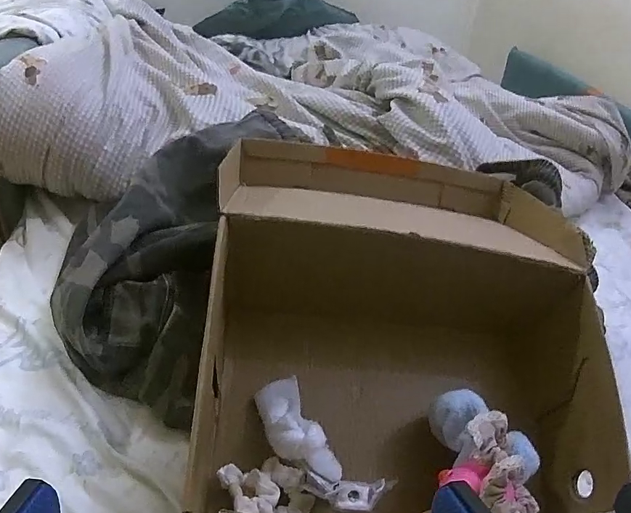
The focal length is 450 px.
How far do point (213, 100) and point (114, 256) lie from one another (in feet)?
1.018

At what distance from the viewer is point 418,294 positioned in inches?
13.42

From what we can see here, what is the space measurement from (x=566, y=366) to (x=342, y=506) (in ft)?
0.707

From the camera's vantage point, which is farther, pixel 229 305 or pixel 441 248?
pixel 229 305

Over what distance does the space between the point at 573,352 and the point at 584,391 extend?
0.112 feet

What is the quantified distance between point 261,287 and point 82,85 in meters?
0.340

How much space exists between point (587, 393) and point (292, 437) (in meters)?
0.225

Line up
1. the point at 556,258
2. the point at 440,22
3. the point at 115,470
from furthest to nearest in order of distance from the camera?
1. the point at 440,22
2. the point at 556,258
3. the point at 115,470

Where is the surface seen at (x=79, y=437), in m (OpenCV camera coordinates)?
(-0.165, 0.123, 0.263)

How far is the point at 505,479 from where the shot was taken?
21.3 cm

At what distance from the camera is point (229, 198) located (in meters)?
0.334

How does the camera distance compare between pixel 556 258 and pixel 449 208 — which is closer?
pixel 556 258

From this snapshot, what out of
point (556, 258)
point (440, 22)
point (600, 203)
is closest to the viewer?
point (556, 258)

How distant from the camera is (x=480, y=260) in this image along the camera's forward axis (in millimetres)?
307

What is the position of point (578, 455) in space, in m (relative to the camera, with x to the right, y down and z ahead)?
(0.207, 0.134, 0.273)

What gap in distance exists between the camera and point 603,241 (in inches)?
28.53

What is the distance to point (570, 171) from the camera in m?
0.829

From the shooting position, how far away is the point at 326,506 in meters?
0.252

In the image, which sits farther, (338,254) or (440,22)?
(440,22)

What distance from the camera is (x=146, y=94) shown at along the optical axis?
1.713 ft

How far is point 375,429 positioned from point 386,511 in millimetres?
62

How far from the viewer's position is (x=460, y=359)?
0.360 metres

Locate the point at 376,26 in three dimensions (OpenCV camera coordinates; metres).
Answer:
(0.239, -0.823, 1.436)
